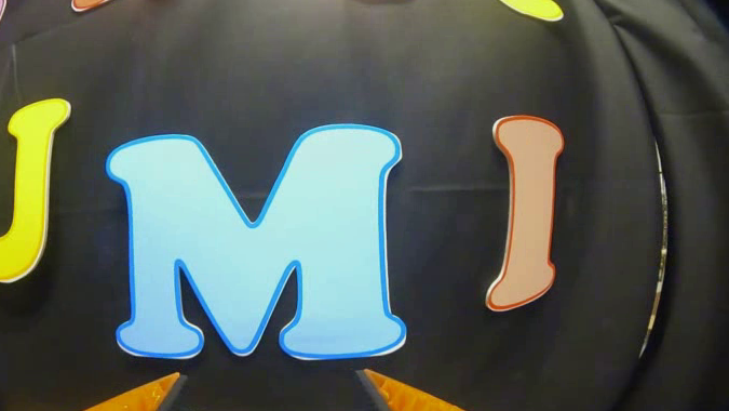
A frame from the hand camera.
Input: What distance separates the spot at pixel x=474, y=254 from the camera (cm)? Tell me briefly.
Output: Somewhere near 41.8 cm.
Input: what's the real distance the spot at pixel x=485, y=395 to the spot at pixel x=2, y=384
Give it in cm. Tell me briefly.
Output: Somewhere around 83.6 cm.
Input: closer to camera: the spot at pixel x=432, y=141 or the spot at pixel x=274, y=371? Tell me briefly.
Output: That would be the spot at pixel x=274, y=371.
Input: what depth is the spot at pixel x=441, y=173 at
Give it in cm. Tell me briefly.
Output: Estimated at 40.7 cm.
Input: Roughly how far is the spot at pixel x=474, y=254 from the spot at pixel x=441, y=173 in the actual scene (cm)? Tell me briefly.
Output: It's about 12.0 cm.
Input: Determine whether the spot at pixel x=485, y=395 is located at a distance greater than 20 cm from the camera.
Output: yes
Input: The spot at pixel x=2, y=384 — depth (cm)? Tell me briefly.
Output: It's about 25.6 cm away.
